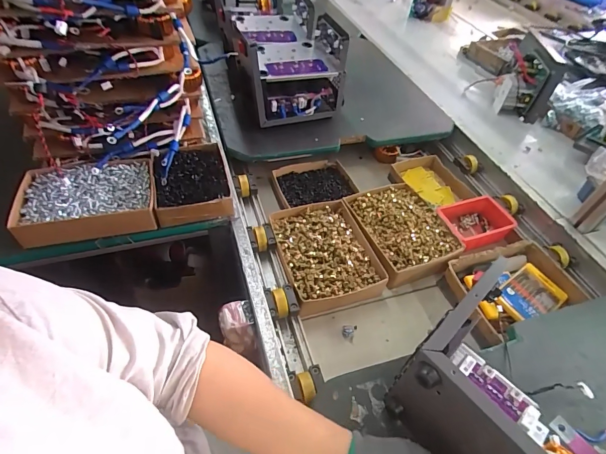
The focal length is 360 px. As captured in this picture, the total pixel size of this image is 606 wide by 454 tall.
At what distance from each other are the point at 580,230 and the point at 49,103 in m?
0.994

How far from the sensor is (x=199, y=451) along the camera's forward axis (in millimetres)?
413

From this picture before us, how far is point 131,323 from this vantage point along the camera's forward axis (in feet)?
1.130

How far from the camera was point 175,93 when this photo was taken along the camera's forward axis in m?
0.645

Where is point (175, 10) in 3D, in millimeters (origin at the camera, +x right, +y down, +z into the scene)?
(-202, -342, 566)

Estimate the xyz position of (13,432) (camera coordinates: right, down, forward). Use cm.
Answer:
(-17.3, 12.2, 21.3)

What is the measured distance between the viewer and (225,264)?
1.063m

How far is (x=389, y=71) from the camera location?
114.6 centimetres

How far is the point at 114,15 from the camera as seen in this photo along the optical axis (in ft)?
1.759

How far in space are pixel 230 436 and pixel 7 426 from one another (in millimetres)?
205

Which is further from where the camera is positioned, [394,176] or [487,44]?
[487,44]

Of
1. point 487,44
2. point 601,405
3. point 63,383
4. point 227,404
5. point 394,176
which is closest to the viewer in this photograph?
point 63,383

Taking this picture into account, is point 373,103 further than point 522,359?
Yes

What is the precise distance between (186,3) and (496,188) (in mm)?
759

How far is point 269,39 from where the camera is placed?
0.902m

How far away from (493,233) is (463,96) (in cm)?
55.6

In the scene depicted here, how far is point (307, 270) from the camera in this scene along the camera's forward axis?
0.636 meters

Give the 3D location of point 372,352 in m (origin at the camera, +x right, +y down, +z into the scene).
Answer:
(0.115, 0.208, 0.592)

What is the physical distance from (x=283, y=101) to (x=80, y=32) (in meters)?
0.405

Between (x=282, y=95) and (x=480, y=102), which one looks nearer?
(x=282, y=95)

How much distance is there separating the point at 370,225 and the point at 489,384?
400 millimetres

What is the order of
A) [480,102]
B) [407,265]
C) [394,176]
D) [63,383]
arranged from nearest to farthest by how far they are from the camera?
[63,383]
[407,265]
[394,176]
[480,102]

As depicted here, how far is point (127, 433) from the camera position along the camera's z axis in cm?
28.3
